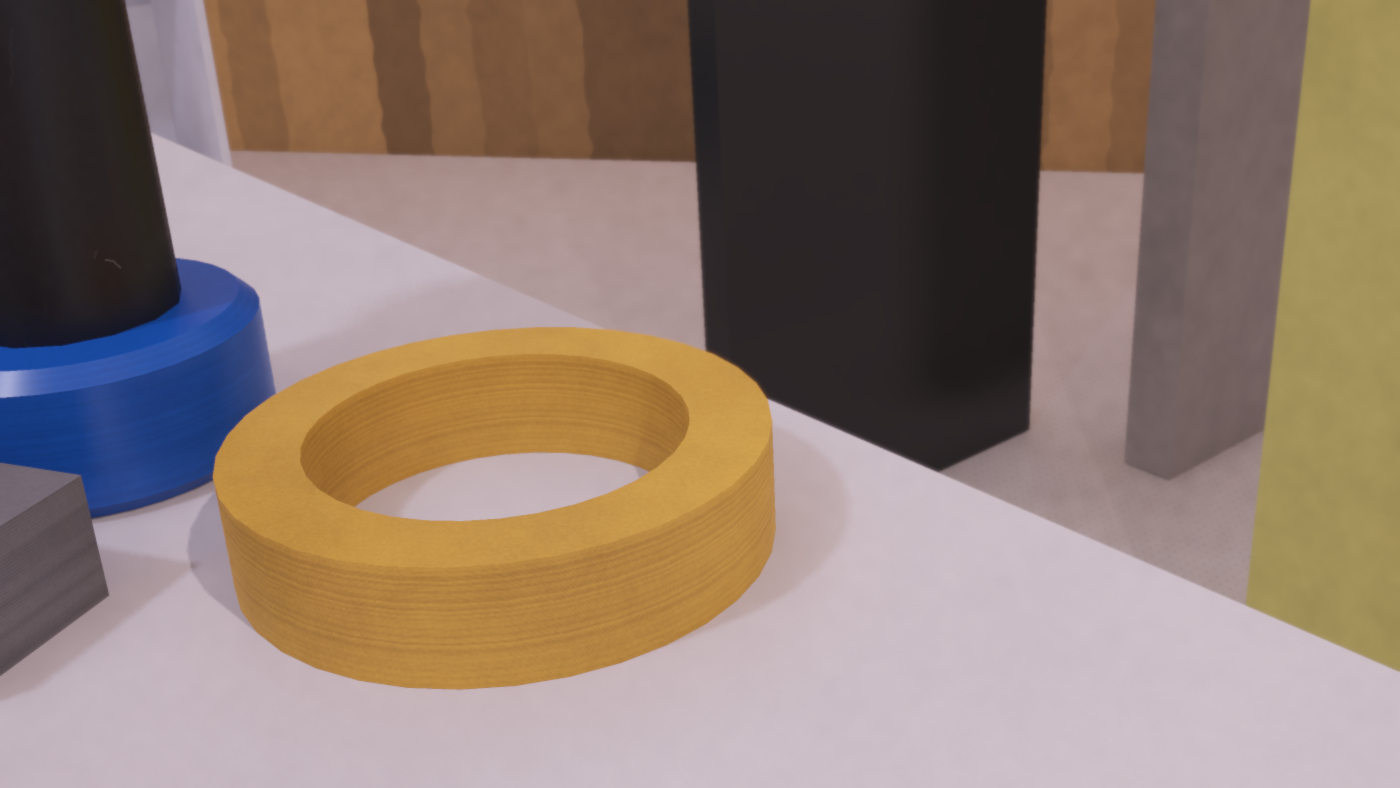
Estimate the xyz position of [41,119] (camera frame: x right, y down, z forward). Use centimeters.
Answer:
(-13.2, -5.5, 31.1)

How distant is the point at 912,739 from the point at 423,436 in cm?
14.1

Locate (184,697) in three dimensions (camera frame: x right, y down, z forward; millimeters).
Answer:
(-89, 52, 267)

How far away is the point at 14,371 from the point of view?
0.316 m

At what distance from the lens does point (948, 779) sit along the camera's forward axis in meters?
0.237

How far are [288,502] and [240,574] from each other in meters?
0.017

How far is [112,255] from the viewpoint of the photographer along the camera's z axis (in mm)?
327

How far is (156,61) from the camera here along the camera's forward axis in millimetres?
1312

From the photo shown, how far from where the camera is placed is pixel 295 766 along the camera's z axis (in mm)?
248

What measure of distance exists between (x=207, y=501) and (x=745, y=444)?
0.123 metres

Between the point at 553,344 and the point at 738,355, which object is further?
the point at 738,355

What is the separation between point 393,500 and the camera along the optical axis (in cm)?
33.1

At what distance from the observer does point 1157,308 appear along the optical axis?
2.111 meters

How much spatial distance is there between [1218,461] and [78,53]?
6.946 feet

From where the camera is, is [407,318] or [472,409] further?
[407,318]

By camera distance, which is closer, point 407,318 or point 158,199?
point 158,199

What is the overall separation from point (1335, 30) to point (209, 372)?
1.154 metres

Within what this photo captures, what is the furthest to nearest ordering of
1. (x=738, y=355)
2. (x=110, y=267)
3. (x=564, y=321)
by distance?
(x=738, y=355) → (x=564, y=321) → (x=110, y=267)

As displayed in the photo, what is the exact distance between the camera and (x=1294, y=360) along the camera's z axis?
1381mm

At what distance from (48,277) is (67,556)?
0.216ft

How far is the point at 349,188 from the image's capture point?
3783 millimetres

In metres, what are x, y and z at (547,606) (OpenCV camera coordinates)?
(-0.026, 0.036, 0.261)

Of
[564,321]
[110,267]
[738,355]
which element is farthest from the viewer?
[738,355]
